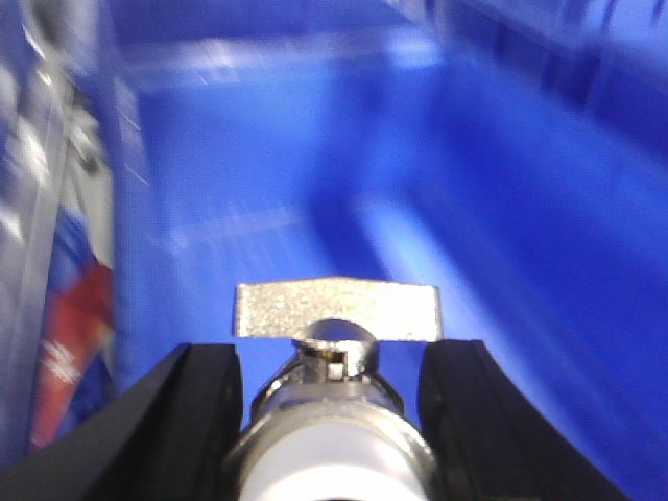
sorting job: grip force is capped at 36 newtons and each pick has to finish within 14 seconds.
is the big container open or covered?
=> open at the top
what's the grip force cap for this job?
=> 36 newtons
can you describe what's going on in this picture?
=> a gripper with two dark fingers is over a blurry blue bin. between the fingers is a shiny metal piece with a flat top and a rounded white part below it. off to the left there's a pale edge with something red behind it.
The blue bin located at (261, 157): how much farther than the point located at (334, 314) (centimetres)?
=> Approximately 37.3 cm
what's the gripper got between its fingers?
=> a shiny metal and white object
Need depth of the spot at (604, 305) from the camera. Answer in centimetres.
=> Approximately 37.5 cm
